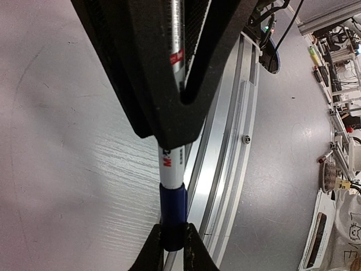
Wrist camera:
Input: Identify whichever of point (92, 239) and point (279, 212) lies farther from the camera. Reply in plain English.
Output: I think point (279, 212).
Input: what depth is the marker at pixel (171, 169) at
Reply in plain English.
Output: Depth: 72 millimeters.
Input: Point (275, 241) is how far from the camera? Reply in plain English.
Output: 258 millimeters from the camera.
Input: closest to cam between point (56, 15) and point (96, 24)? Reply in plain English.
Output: The closer one is point (96, 24).
